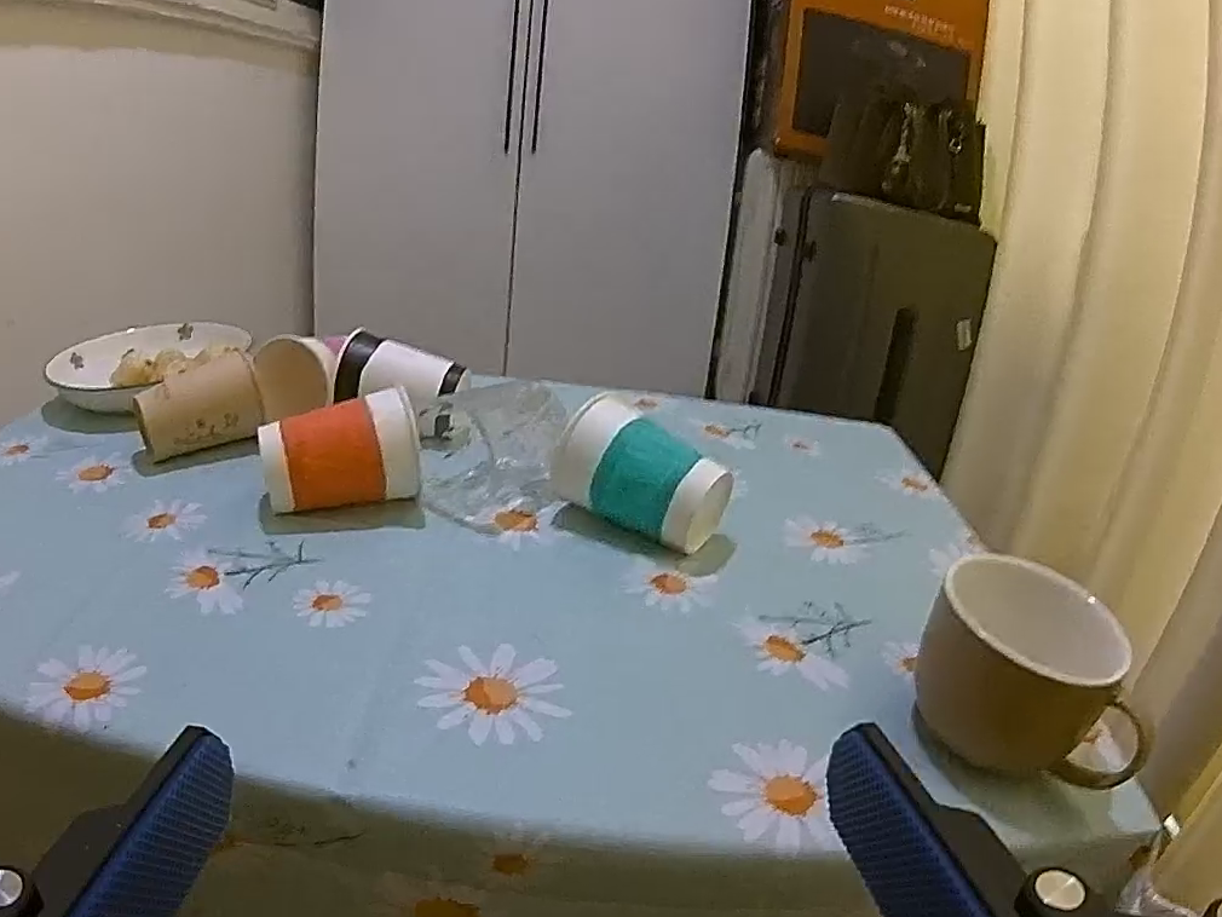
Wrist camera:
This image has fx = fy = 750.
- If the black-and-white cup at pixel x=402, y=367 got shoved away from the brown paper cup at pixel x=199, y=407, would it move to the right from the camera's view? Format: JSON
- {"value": "yes"}
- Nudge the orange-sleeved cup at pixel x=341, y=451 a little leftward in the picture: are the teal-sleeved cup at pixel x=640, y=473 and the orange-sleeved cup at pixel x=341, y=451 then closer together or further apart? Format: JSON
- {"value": "further apart"}
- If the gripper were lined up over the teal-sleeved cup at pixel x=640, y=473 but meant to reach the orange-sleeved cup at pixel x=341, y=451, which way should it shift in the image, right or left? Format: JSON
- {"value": "left"}
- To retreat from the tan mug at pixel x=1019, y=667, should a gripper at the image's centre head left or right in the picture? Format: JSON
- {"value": "left"}
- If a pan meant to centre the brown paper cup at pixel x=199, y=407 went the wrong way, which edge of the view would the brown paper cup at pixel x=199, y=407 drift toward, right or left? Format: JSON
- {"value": "left"}
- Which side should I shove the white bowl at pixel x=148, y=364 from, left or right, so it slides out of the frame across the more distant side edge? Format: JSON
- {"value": "left"}
